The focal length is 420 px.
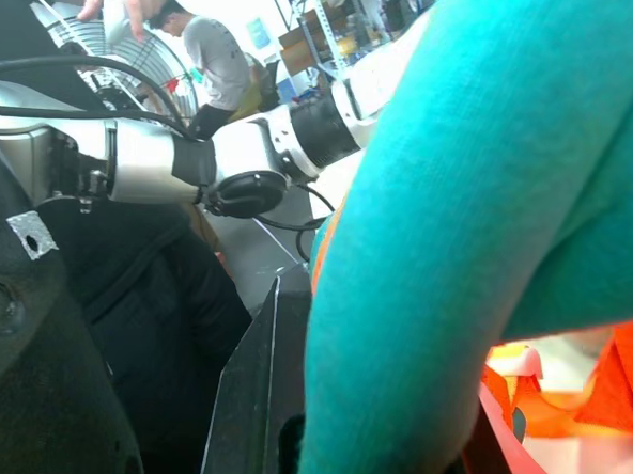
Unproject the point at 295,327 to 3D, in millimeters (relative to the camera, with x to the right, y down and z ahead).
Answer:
(-4, 15, 70)

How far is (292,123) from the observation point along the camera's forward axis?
1.132 ft

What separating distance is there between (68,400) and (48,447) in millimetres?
22

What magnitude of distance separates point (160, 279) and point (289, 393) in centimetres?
59.4

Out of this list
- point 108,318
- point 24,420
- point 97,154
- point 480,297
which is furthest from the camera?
point 108,318

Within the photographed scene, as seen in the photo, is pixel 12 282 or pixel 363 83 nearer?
pixel 12 282

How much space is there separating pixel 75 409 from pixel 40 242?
83 mm

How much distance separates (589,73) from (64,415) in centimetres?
23.1

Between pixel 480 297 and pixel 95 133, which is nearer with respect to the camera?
pixel 480 297

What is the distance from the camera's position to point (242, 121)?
1.206 feet

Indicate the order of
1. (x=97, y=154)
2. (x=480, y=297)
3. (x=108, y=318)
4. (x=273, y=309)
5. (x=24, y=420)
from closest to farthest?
(x=480, y=297)
(x=273, y=309)
(x=24, y=420)
(x=97, y=154)
(x=108, y=318)

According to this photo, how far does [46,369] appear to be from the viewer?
185mm

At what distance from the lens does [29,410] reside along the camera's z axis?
17.1 cm

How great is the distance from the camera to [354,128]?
0.328 metres

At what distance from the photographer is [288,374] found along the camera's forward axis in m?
0.062

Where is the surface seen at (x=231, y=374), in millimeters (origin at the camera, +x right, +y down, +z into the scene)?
(-14, 22, 67)

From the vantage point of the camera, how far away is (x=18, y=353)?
0.559 ft

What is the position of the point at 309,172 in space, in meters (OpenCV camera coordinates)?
(-0.006, -0.055, 0.362)

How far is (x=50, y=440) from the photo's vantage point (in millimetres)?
181

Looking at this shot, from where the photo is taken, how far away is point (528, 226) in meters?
0.045

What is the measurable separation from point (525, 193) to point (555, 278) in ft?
0.055

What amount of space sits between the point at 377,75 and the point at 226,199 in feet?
0.503

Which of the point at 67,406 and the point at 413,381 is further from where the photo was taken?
the point at 67,406
